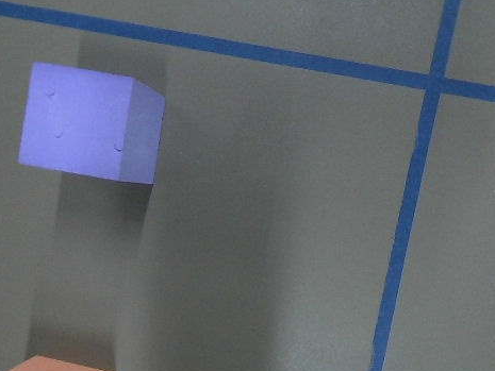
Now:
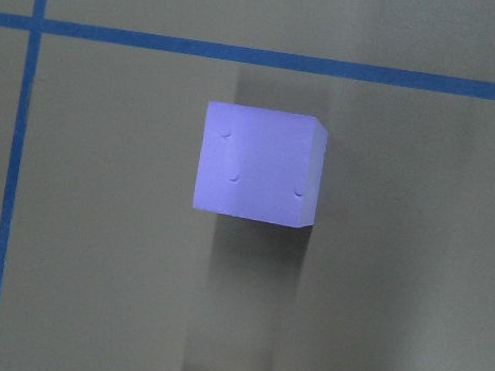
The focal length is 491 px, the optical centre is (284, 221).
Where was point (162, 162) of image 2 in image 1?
[6, 124]
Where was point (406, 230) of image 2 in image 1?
[237, 188]
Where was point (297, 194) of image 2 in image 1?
[117, 149]
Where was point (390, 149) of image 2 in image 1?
[222, 113]
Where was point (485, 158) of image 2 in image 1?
[305, 123]
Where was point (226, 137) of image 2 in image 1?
[49, 95]
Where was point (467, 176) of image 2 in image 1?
[290, 139]
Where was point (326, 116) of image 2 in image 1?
[163, 82]
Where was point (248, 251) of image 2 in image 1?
[92, 210]
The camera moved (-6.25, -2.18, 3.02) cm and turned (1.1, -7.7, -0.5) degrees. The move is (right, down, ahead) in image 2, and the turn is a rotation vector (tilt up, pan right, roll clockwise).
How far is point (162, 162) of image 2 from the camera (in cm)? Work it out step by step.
In image 1: (6, 124)
Lens distortion: small
Corrected for the turn = (6, 124) rotated by (-1.1, 7.7, 0.5) degrees = (89, 138)
Disparity in x = 89 - 162 = -73 px
Pixels from centre = 89 - 284 = -195 px
Depth = (focal length * move right - pixels from centre * move ahead) / disparity = (491 * (-6.25) - (-195) * 3.02) / (-73) = (-3068.75 - (-588.9)) / (-73) = -2479.85 / (-73) = 34.0 cm
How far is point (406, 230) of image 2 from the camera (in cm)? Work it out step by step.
In image 1: (237, 188)
Lens distortion: small
Corrected for the turn = (237, 188) rotated by (-1.1, 7.7, 0.5) degrees = (303, 197)
Disparity in x = 303 - 406 = -103 px
Pixels from centre = 303 - 284 = 19 px
Depth = (focal length * move right - pixels from centre * move ahead) / disparity = (491 * (-6.25) - 19 * 3.02) / (-103) = (-3068.75 - 57.38) / (-103) = -3126.13 / (-103) = 30.4 cm
